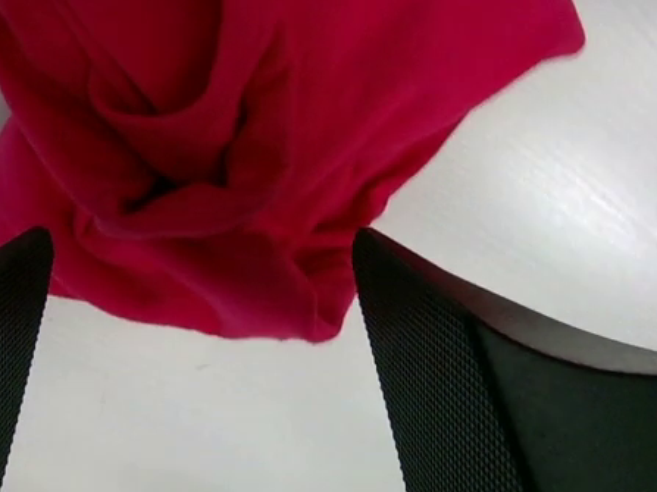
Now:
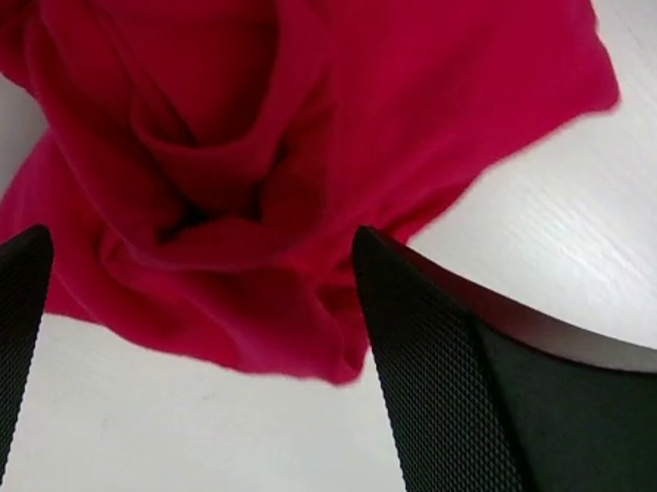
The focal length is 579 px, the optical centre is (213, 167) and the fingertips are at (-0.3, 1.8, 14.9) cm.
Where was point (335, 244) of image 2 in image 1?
[311, 208]
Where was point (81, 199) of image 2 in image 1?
[52, 177]
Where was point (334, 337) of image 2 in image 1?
[308, 295]
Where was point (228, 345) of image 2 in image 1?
[208, 312]
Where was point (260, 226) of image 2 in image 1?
[227, 191]
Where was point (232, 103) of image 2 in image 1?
[194, 68]
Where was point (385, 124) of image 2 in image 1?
[349, 77]
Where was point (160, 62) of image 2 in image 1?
[117, 33]
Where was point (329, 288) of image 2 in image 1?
[307, 251]
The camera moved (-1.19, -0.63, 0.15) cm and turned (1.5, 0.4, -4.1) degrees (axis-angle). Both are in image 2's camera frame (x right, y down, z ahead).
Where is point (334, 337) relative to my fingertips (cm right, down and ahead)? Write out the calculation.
In image 1: (308, 295)
Lens distortion: small
With the camera's turn undone = (308, 295) rotated by (-1.5, -0.4, 4.1) degrees = (294, 317)
Disparity in x = 294 - 334 = -40 px
Pixels from centre = 294 - 213 = 81 px
Depth = (focal length × move right - pixels from centre × move ahead) / disparity = (579 × (-1.19) - 81 × 0.15) / (-40) = (-689.01 - 12.15) / (-40) = -701.16 / (-40) = 17.5 cm
Right of the camera = (x - centre x) × depth / focal length = (334 - 213) × 17.5 / 579 = 3.7 cm
Down from the camera = (y - centre y) × depth / focal length = (337 - 167) × 17.5 / 579 = 5.1 cm
From the fingertips = (right, down, depth) - fingertips = (3.7, 5.1, 17.5) - (-0.3, 1.8, 14.9) = (4.0, 3.3, 2.6) cm
Is that point where the fingertips would close? no
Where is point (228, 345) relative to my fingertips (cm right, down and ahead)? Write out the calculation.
In image 1: (208, 312)
Lens distortion: small
With the camera's turn undone = (208, 312) rotated by (-1.5, -0.4, 4.1) degrees = (193, 327)
Disparity in x = 193 - 228 = -35 px
Pixels from centre = 193 - 213 = -20 px
Depth = (focal length × move right - pixels from centre × move ahead) / disparity = (579 × (-1.19) - (-20) × 0.15) / (-35) = (-689.01 - (-3)) / (-35) = -686.01 / (-35) = 19.6 cm
Right of the camera = (x - centre x) × depth / focal length = (228 - 213) × 19.6 / 579 = 0.5 cm
Down from the camera = (y - centre y) × depth / focal length = (345 - 167) × 19.6 / 579 = 6.0 cm
From the fingertips = (right, down, depth) - fingertips = (0.5, 6.0, 19.6) - (-0.3, 1.8, 14.9) = (0.8, 4.2, 4.7) cm
Is that point where the fingertips would close? no
